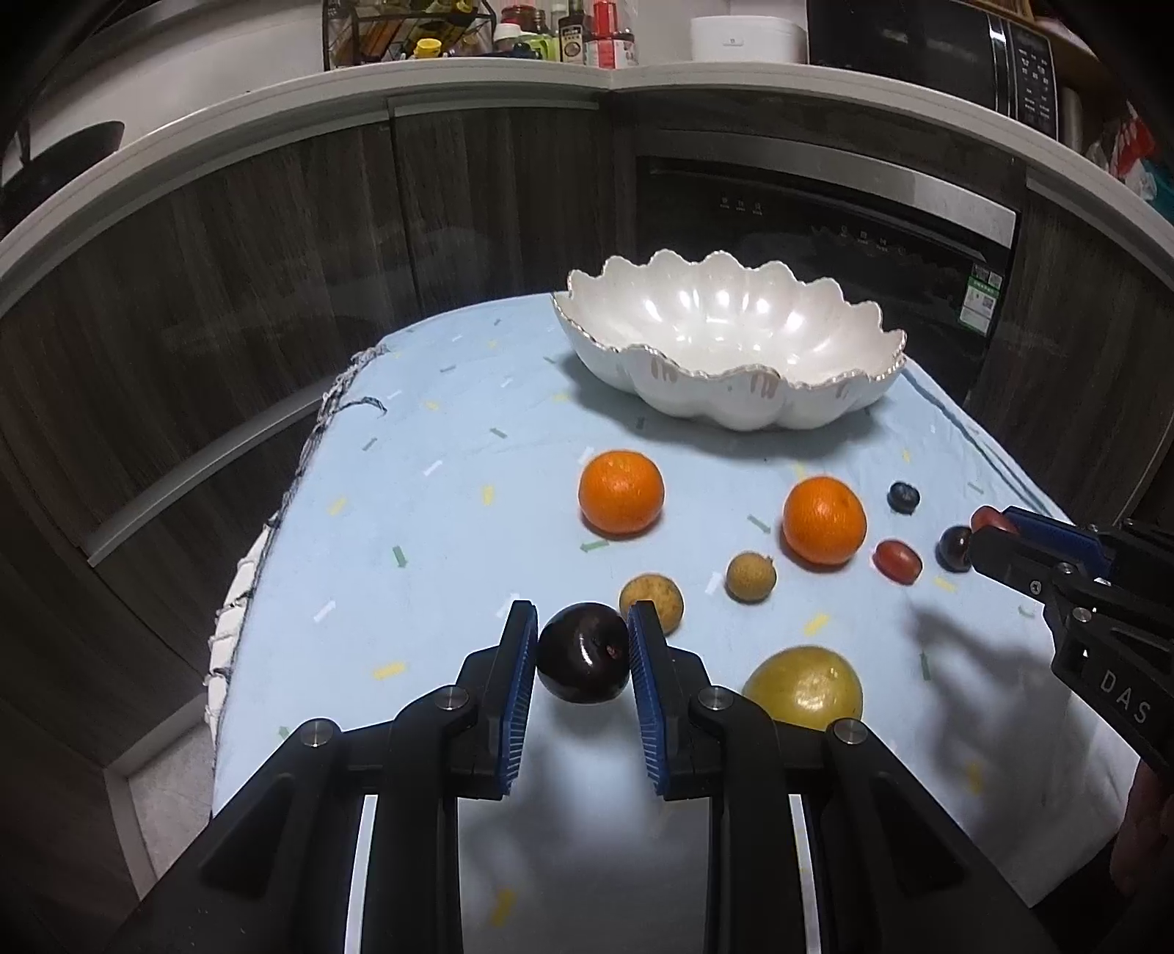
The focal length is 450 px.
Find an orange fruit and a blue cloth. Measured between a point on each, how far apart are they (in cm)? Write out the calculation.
Orange fruit: pixel (621, 488), depth ≈ 21.8 cm
Blue cloth: pixel (438, 508), depth ≈ 25.2 cm
Difference in the image plane ≈ 10.3 cm
Depth difference = 25.2 - 21.8 = 3.4 cm
Straight-line distance = sqrt(difference in the image plane^2 + depth difference^2) = sqrt(10.3^2 + 3.4^2) = 10.8 cm
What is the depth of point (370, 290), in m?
0.485
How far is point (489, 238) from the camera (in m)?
0.562
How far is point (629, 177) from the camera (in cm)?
62.6
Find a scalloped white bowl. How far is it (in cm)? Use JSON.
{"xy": [727, 343], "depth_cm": 39.2}
